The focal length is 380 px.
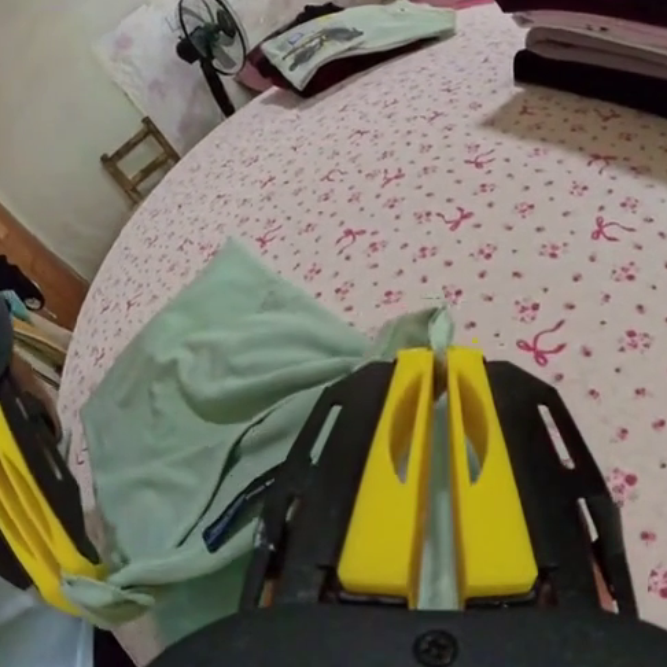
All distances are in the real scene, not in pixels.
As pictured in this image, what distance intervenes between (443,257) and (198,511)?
0.257m

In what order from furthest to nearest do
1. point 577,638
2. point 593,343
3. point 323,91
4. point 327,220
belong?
point 323,91 > point 327,220 > point 593,343 > point 577,638

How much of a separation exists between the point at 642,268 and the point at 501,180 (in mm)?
151

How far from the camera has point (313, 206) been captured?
41.2 cm

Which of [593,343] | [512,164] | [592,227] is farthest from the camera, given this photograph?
[512,164]

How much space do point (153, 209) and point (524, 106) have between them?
0.669 meters

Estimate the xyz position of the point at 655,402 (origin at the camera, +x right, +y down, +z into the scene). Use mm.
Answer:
(165, 35, 150)

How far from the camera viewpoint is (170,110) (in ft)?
5.574

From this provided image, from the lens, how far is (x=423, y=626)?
44 mm

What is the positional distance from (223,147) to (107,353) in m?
0.471

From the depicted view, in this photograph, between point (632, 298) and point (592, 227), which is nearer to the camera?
point (632, 298)

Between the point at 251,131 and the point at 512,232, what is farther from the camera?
the point at 251,131

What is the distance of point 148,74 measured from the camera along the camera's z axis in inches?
61.41

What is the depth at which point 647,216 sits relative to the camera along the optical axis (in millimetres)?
209

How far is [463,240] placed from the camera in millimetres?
279

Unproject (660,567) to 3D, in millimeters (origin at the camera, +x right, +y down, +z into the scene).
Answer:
(142, 108, 110)

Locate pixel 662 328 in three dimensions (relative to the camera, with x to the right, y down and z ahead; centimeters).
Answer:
(18.6, -0.5, 16.7)

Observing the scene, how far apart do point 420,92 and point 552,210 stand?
1.121ft

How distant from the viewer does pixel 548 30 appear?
0.298m

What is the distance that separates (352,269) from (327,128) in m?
0.330

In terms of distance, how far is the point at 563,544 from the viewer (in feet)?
0.175

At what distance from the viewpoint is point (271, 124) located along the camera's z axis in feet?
2.220

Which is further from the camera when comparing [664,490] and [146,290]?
[146,290]
